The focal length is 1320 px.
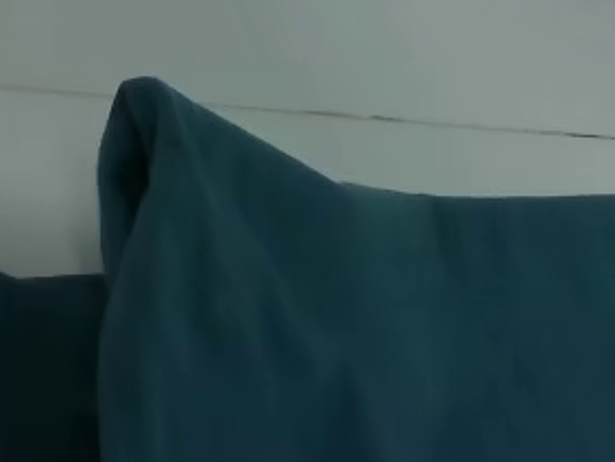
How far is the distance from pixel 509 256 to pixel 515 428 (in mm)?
84

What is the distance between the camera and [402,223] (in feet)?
1.387

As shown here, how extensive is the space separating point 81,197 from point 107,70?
7.1 centimetres

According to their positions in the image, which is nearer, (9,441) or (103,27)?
(9,441)

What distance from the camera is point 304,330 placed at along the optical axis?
0.352m

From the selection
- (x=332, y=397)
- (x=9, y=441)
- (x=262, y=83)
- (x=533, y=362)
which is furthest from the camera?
(x=262, y=83)

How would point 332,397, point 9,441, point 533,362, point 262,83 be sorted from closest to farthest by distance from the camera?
1. point 9,441
2. point 332,397
3. point 533,362
4. point 262,83

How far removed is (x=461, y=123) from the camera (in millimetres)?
515

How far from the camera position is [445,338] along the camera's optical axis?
1.283ft

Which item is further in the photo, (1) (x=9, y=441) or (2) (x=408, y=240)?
(2) (x=408, y=240)

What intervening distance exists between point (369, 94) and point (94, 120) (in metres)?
0.131

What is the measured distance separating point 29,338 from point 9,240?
39mm

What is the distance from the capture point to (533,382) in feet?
1.301

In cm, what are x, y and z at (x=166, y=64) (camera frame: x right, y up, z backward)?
(-4.8, 5.7, -44.8)

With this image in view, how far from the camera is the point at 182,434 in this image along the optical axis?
0.305 meters

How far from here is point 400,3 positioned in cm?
57.8

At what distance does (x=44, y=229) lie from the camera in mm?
351

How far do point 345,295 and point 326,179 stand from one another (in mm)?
44

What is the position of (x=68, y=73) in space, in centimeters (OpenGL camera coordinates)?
(-7.6, 5.0, -41.5)

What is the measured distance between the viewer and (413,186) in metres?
0.458

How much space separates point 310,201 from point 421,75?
6.06 inches

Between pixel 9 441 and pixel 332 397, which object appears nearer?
pixel 9 441

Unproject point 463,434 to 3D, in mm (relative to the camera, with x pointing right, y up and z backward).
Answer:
(41, -54, -364)
